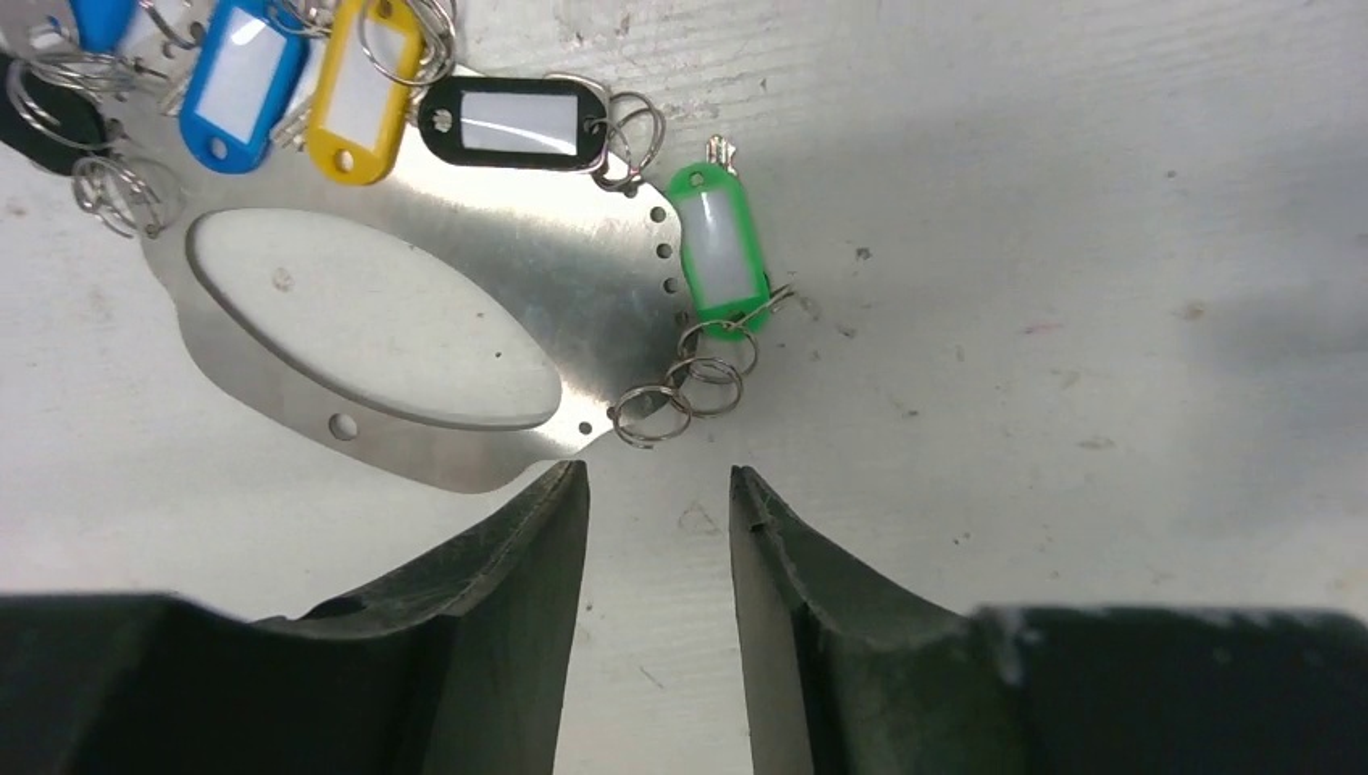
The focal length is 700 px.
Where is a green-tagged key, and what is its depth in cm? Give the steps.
Position in the image: (720, 251)
Edges: (698, 163), (737, 320)
Apparent size = sqrt((737 - 698)^2 + (320 - 163)^2) = 162 px
Physical size ≈ 4.3 cm
Depth = focal length * physical size / apparent size = 700 * 4.3 / 162 = 18.6 cm
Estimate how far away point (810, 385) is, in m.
0.205
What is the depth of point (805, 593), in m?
0.079
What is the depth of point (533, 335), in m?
0.204
